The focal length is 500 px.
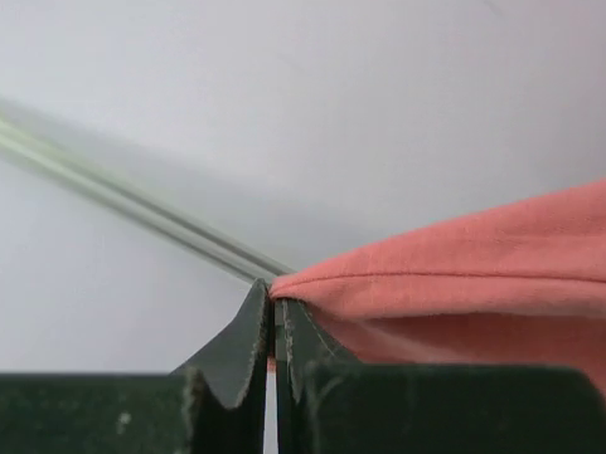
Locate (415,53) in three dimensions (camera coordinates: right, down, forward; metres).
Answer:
(0.081, -0.127, 0.362)

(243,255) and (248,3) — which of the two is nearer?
(248,3)

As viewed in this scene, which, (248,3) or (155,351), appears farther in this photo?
(155,351)

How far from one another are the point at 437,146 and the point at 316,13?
150 millimetres

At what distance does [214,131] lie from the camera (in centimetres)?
46.9

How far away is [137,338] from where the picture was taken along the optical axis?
0.512 metres

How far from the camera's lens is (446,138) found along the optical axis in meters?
0.415

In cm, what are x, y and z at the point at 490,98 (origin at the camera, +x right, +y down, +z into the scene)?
(14.2, -9.7, 37.8)

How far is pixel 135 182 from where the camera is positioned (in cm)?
56.0

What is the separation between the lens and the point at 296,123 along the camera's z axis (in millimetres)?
437

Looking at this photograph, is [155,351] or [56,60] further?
[155,351]

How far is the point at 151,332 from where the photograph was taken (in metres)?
0.522

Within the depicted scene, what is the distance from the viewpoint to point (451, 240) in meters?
0.151

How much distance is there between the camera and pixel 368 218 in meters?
0.511

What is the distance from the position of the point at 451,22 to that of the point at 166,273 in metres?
0.392

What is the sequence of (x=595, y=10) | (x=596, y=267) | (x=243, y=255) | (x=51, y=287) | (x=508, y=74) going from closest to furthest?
(x=596, y=267)
(x=595, y=10)
(x=508, y=74)
(x=51, y=287)
(x=243, y=255)

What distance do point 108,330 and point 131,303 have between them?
0.037 m

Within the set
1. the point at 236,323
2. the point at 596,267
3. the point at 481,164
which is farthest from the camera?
the point at 481,164

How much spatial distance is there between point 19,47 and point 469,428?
1.758 feet

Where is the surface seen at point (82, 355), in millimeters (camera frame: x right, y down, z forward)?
(-218, 127, 480)

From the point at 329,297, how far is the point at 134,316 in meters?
0.429

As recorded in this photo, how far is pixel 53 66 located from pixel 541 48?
418 millimetres

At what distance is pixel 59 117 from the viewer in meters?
0.510
